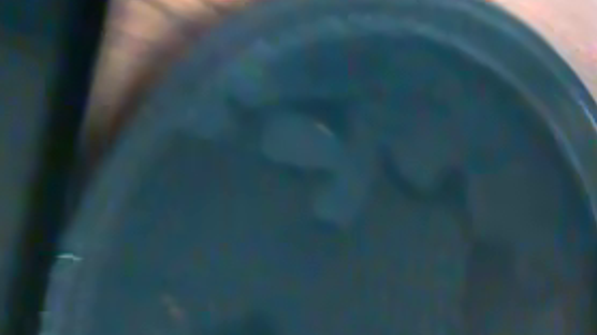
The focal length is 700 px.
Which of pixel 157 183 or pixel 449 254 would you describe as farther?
pixel 449 254

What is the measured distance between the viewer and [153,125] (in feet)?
0.901

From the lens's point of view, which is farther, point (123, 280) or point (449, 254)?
point (449, 254)

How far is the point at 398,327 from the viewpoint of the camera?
0.346 metres

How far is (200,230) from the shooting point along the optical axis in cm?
28.9

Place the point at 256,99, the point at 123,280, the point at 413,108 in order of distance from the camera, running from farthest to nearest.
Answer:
the point at 413,108 → the point at 256,99 → the point at 123,280

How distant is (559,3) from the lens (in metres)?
0.432

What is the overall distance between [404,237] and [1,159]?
0.195 m

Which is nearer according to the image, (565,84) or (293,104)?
(293,104)

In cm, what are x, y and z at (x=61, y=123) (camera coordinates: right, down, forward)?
(-8.8, -1.6, 25.1)

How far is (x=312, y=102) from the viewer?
323 millimetres

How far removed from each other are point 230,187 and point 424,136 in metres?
0.113

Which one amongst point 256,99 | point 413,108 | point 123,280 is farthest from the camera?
point 413,108

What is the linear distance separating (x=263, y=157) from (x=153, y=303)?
0.080 metres

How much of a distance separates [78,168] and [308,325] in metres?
0.130

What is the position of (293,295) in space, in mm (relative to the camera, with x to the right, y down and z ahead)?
(-3, 58, 313)

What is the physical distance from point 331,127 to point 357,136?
0.015 meters

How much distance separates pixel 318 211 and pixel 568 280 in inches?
7.03

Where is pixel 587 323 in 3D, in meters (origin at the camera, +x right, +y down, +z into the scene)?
(0.168, 0.092, 0.425)

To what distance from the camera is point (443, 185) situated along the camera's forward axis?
36.6 centimetres

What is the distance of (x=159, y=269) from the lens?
0.277 meters

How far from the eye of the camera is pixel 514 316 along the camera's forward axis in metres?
0.391

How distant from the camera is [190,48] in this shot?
295 mm
